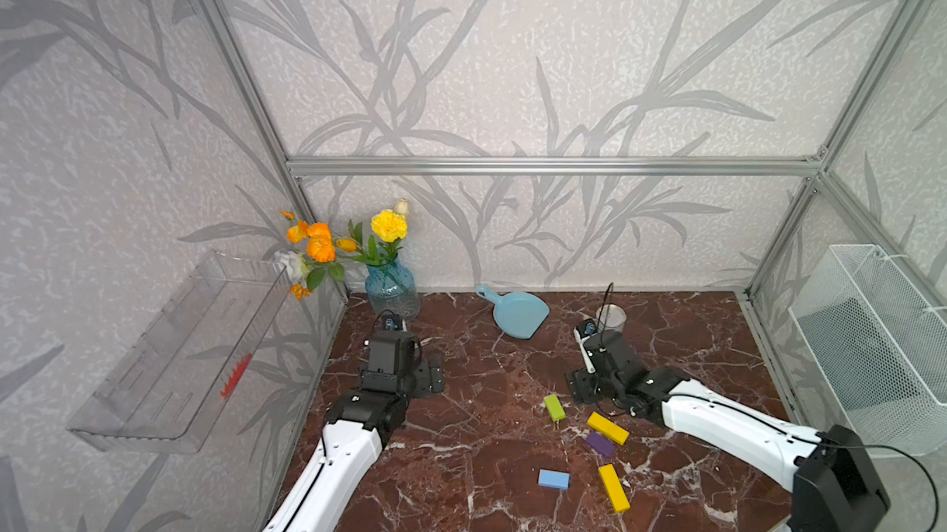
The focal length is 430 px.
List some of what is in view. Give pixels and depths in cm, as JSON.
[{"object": "orange yellow flower bouquet", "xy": [325, 255], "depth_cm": 80.8}]
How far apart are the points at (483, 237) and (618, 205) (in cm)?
35.4
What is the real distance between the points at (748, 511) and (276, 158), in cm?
122.4
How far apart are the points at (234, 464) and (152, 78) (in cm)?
66.5
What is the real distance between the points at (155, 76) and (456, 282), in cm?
74.0
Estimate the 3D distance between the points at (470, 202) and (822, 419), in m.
0.982
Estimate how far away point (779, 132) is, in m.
0.931
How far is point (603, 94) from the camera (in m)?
0.869
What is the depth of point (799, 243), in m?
1.076
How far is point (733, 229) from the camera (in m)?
1.128
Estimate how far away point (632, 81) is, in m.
0.855
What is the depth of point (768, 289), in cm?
121.8
